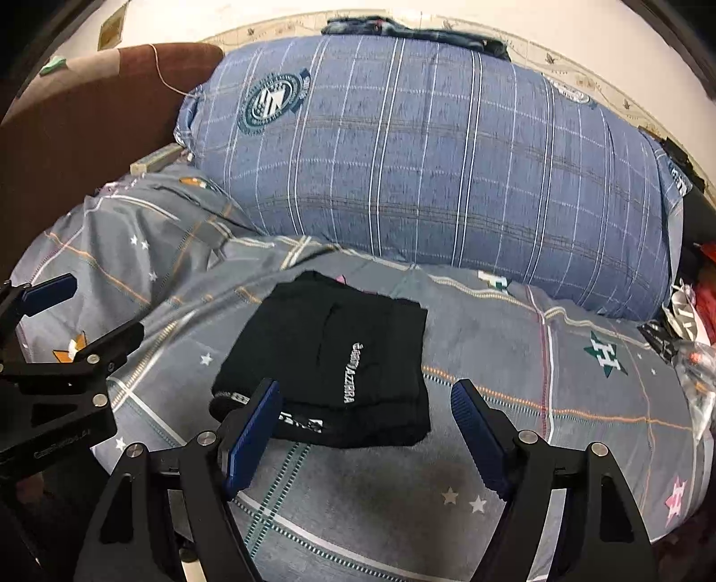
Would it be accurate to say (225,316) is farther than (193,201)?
No

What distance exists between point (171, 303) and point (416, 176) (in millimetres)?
441

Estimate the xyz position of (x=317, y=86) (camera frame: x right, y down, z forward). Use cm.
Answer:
(-9.0, -42.1, 39.2)

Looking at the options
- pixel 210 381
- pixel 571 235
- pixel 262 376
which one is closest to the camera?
pixel 262 376

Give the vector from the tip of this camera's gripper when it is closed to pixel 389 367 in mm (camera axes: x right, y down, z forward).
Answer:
(22, 18, 118)

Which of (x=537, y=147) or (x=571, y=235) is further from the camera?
(x=571, y=235)

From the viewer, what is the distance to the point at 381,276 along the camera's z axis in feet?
1.407

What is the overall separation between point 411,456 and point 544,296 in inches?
15.72

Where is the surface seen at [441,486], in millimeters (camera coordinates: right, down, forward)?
(69, 161, 204)

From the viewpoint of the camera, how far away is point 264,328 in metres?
0.275

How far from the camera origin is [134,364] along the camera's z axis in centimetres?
25.3

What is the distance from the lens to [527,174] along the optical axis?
0.392m

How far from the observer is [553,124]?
34.2cm

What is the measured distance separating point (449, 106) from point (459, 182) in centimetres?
14.8

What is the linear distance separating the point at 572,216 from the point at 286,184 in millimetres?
554

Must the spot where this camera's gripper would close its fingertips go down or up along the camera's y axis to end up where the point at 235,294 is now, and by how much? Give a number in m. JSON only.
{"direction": "up", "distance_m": 0.056}

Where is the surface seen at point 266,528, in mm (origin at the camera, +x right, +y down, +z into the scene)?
(-83, 187, 167)

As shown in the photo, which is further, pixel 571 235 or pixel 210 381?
pixel 571 235

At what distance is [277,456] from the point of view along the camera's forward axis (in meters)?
0.214

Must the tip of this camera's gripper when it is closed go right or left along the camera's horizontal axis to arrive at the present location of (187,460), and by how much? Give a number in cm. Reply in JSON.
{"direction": "left", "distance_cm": 5.3}

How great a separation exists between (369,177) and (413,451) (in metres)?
0.424

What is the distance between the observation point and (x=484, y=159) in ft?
1.311

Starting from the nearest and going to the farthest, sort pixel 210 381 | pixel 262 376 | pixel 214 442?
pixel 214 442 < pixel 262 376 < pixel 210 381

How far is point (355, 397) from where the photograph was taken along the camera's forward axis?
223 mm

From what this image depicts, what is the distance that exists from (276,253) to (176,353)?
0.759 feet

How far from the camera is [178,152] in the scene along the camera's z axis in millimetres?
494

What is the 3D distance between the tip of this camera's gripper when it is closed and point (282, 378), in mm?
129
